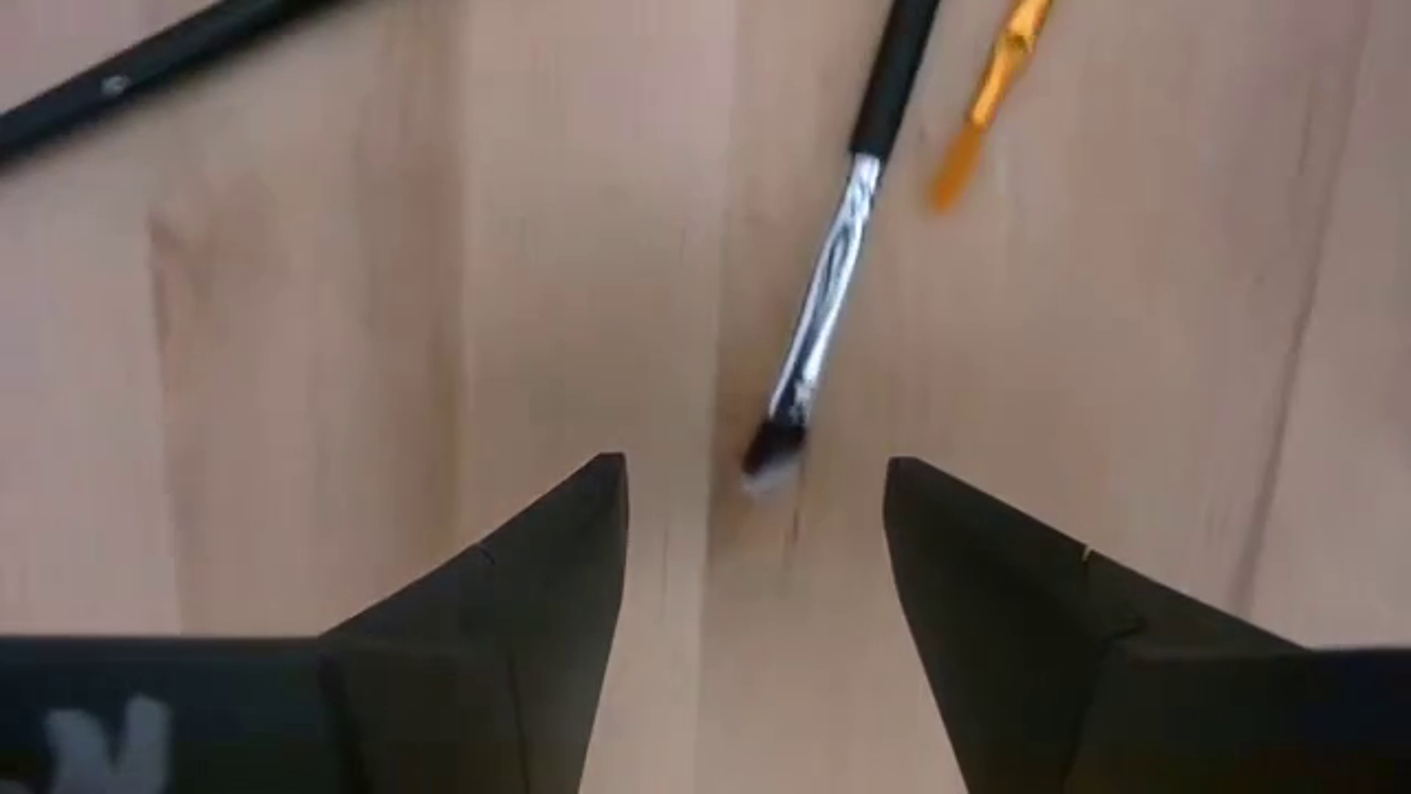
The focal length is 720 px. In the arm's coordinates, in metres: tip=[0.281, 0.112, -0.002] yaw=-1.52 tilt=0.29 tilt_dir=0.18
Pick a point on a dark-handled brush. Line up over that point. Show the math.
Dark-handled brush: pixel (777, 448)
Spot straight below the gripper: (765, 506)
Offset right in the image: about 0.002 m
Offset up in the image: about 0.010 m
Image right, in the arm's axes = (cos(yaw), sin(yaw)) = (cos(-1.52), sin(-1.52)) = (0.051, -0.999)
Image up, in the arm's axes = (-sin(yaw), cos(yaw)) = (0.999, 0.051)
Move = offset right * image right + offset up * image up = 0.002 * (0.051, -0.999) + 0.010 * (0.999, 0.051) = (0.010, -0.001) m
New position = tip + move = (0.281, 0.112) + (0.010, -0.001) = (0.291, 0.111) m
Distance to move = sqrt(0.010^2 + (-0.001)^2) = 0.010 m
Lined up before the move (within 0.02 m)? 0.010 < 0.02, so yes
